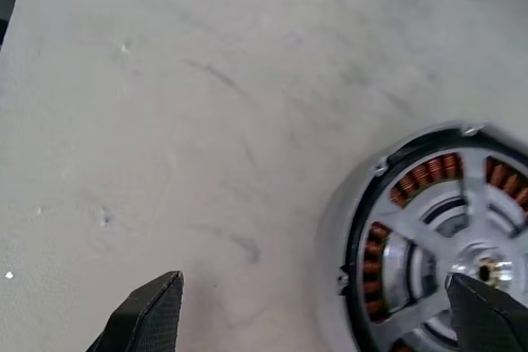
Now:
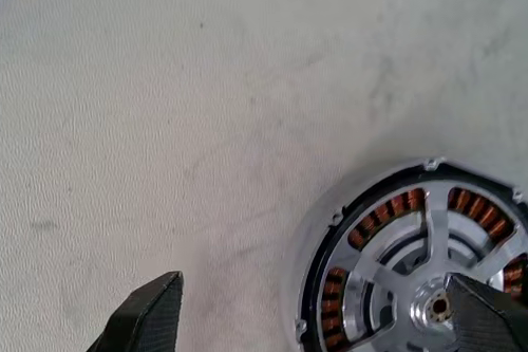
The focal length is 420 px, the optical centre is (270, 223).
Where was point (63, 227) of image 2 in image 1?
out of view
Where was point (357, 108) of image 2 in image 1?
out of view
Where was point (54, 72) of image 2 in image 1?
out of view
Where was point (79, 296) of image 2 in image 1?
out of view
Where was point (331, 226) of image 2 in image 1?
moved
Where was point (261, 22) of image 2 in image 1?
out of view
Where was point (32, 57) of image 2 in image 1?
out of view
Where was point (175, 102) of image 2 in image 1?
out of view
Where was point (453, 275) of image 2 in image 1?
on the gripper
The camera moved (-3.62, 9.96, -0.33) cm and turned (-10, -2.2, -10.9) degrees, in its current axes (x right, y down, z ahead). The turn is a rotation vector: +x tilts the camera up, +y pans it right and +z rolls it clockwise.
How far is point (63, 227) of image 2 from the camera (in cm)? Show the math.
Same point in image 1: out of view, so can't triangulate
Estimated depth ~ 12.9 cm
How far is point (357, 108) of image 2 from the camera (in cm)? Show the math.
Same point in image 1: out of view, so can't triangulate
Estimated depth ~ 14.9 cm
